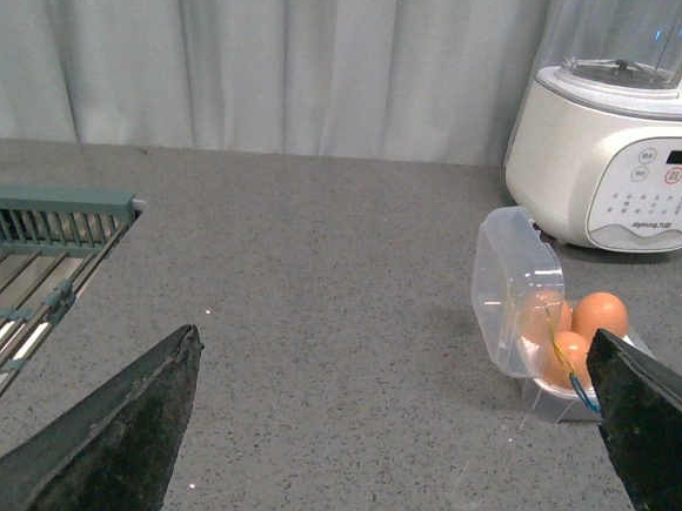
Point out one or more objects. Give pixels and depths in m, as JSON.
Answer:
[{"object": "box", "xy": [517, 290], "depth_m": 0.300}]

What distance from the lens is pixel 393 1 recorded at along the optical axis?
0.622 m

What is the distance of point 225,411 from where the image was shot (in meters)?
0.335

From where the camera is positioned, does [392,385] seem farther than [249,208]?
No

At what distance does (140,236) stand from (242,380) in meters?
0.252

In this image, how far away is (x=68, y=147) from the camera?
0.728 m

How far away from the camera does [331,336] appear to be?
0.405 metres

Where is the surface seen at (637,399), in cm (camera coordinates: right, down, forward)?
(5.3, 2.6, 8.2)

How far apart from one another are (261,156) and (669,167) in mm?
535

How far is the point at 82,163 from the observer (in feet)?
2.240

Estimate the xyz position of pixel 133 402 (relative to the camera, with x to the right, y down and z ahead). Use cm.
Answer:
(-3.3, 2.3, 7.4)

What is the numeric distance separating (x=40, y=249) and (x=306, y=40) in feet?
1.483

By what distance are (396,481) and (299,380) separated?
10.6cm

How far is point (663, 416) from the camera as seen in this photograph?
0.251 ft

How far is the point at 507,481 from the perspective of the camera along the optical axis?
0.989 ft

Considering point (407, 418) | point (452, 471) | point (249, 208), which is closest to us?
point (452, 471)

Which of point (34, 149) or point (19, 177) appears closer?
point (19, 177)

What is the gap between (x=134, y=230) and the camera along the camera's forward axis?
537mm
